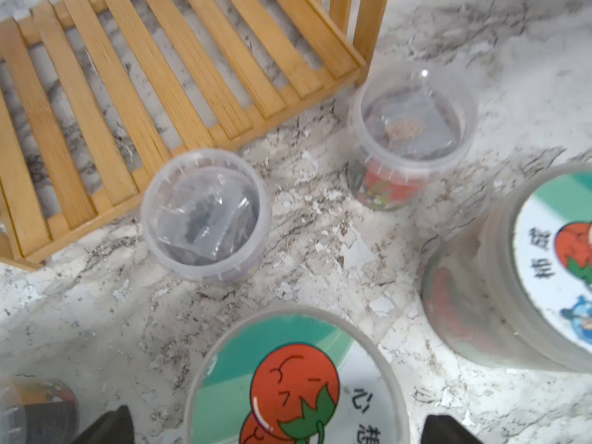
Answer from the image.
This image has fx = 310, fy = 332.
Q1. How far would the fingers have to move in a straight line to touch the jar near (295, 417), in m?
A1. about 0.013 metres

